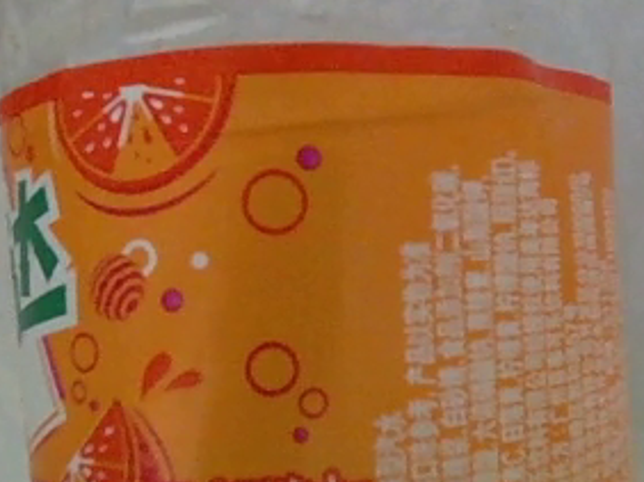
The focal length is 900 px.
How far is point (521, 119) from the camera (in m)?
0.067
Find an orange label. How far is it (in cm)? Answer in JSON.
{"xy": [318, 279], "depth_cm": 5.9}
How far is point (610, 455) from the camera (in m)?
0.071
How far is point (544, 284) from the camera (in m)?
0.067
